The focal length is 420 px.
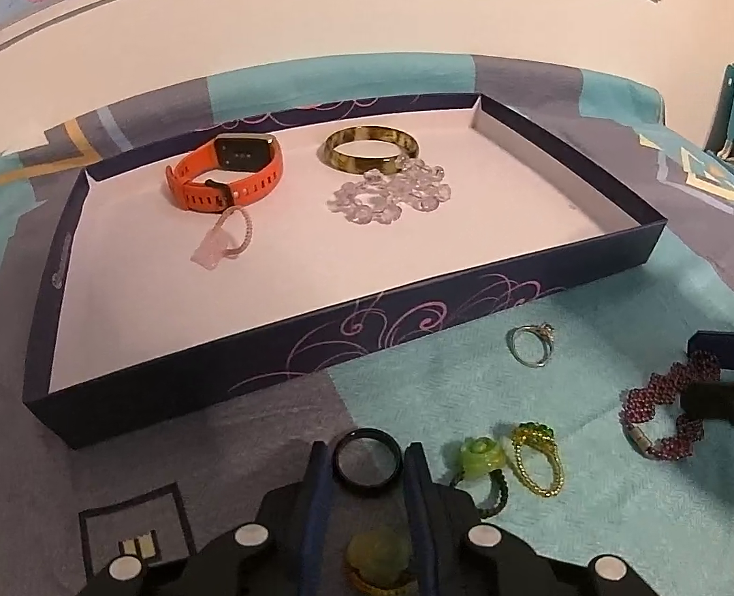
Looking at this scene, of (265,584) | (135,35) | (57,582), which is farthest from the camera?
(135,35)

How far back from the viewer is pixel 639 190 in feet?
0.889

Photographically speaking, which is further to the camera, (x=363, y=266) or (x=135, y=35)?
(x=135, y=35)

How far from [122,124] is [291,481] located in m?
0.308

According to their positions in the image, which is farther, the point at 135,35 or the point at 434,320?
the point at 135,35

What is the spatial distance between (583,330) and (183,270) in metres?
0.185

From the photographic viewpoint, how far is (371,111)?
282 millimetres

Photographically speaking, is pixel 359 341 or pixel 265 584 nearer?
pixel 265 584

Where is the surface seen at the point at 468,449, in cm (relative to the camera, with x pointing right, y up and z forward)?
(3.2, -4.6, 12.1)

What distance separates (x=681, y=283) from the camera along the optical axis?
0.196 meters

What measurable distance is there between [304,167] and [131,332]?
0.490ft

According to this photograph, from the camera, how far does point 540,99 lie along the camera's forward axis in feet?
1.373

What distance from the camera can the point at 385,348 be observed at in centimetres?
15.7

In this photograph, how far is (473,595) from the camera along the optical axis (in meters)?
0.060

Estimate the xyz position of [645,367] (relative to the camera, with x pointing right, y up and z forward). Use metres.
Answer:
(0.123, -0.027, 0.153)

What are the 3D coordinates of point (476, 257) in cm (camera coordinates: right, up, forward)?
(5.3, 2.0, 19.8)

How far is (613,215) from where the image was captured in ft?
0.718

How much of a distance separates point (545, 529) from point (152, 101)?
14.56 inches

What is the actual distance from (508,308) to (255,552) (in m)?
0.142

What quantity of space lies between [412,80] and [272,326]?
1.070ft

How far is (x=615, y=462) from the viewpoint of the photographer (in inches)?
4.83

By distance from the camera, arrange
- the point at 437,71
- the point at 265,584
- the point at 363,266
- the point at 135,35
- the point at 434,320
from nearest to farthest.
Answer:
the point at 265,584, the point at 434,320, the point at 363,266, the point at 135,35, the point at 437,71

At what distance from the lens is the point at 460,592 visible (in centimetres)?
6.2
